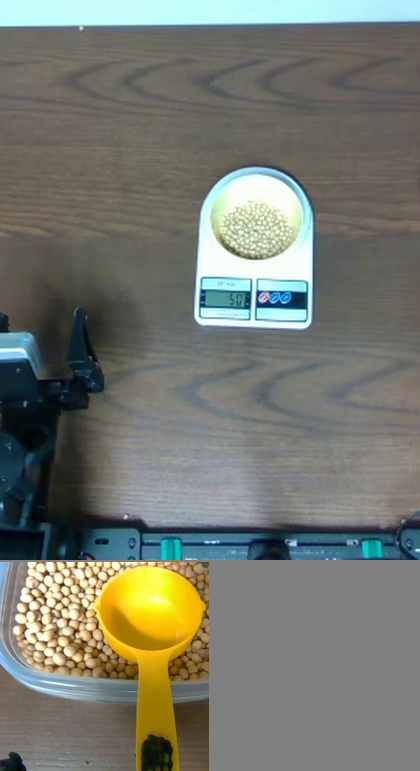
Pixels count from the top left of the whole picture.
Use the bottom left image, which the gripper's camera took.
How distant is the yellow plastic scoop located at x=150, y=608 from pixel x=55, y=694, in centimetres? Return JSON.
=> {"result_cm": 8.7}
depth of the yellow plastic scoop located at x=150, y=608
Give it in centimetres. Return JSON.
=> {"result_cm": 18.7}
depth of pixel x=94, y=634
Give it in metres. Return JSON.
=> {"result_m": 0.186}
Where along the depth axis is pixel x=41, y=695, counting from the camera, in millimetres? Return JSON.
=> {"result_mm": 231}
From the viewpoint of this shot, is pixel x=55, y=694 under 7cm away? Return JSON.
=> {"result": false}
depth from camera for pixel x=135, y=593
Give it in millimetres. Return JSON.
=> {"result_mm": 186}
